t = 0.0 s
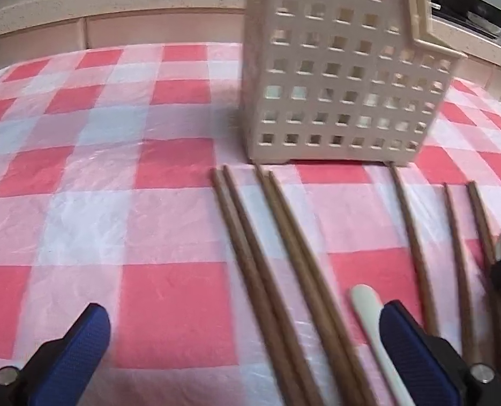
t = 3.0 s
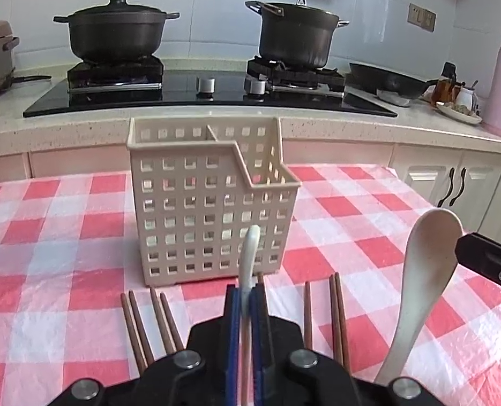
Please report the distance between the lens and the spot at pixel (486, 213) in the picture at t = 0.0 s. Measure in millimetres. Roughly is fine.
Somewhere near 226mm.
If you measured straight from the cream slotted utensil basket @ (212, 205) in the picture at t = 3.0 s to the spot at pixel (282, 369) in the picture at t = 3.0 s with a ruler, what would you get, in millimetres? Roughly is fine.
Best guess: 212mm.
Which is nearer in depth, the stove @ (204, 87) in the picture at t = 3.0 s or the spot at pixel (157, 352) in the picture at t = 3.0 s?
Looks like the spot at pixel (157, 352) in the picture at t = 3.0 s.
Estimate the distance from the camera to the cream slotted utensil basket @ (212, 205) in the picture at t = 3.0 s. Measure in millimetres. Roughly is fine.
It's roughly 277mm from the lens.
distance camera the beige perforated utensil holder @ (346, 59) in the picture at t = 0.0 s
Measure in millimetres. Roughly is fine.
About 180mm.
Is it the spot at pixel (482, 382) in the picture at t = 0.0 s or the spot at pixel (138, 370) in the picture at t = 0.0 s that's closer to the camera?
The spot at pixel (482, 382) in the picture at t = 0.0 s is nearer the lens.
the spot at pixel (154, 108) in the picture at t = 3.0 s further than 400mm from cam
Yep.
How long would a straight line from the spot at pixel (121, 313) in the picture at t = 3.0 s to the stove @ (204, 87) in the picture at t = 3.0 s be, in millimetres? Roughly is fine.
Roughly 458mm.
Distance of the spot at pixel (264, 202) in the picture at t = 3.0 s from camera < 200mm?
Nope.
